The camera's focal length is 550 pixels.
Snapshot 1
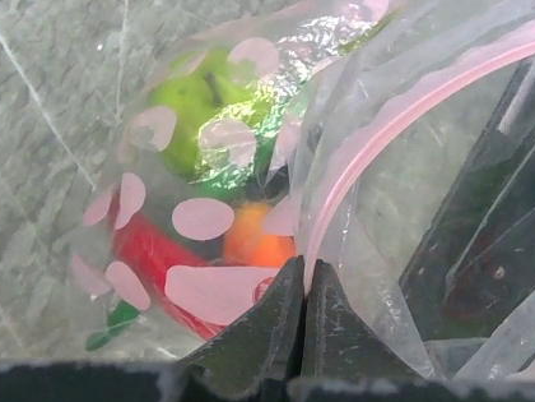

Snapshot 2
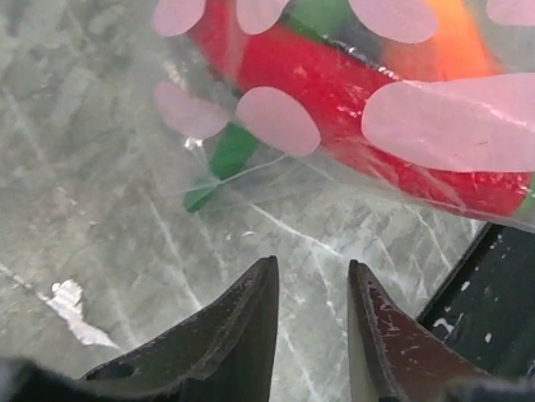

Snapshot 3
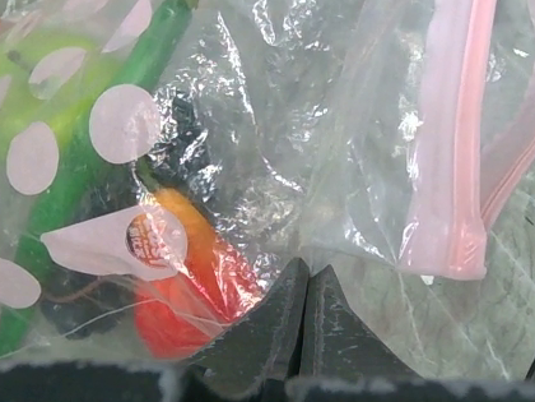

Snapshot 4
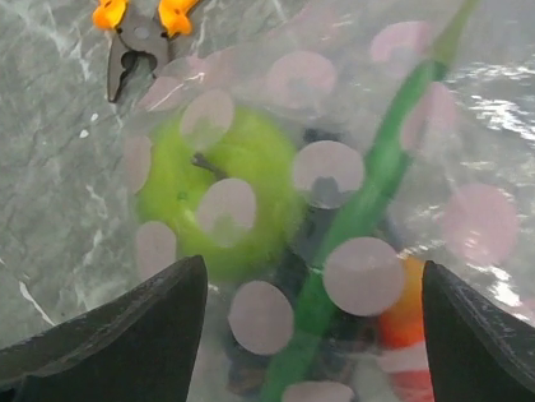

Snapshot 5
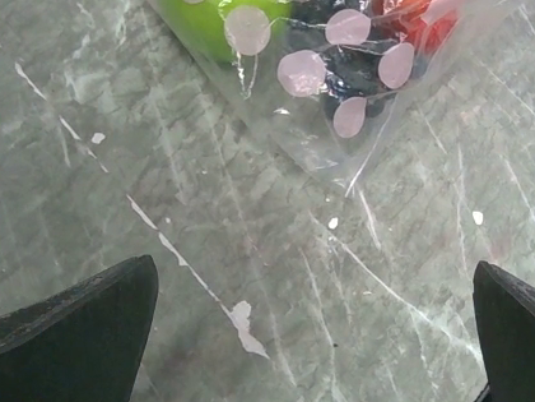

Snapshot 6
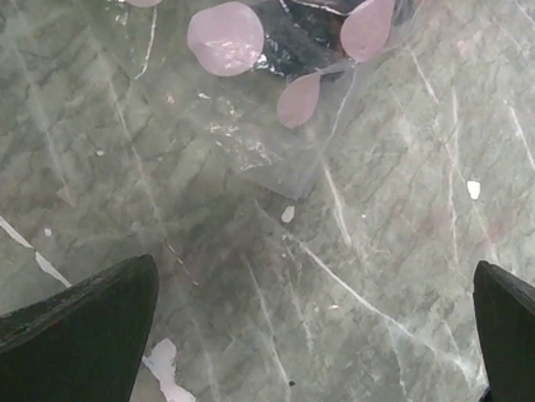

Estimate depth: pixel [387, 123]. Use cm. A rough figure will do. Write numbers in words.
Twenty-seven centimetres.
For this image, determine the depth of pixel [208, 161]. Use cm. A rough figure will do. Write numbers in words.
Twenty-four centimetres.
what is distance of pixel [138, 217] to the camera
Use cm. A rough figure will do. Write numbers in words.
Twenty-three centimetres.
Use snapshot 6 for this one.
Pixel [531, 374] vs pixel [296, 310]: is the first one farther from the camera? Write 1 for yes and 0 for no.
0
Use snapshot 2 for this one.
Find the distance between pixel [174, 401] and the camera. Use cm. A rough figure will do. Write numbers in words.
Six centimetres.
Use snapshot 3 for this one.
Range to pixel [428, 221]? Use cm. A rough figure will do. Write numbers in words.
Twelve centimetres.
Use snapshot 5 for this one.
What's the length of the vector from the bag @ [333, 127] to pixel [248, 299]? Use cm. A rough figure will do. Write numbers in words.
Ten centimetres.
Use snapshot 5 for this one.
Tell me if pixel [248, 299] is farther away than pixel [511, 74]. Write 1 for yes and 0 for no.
0
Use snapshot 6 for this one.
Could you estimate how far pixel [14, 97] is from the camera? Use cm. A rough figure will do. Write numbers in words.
Twenty-two centimetres.
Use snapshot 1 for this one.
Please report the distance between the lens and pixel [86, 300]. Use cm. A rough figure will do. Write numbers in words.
Thirty-three centimetres.
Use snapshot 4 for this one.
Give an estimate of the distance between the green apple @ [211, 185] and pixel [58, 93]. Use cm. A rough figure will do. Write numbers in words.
Thirteen centimetres.
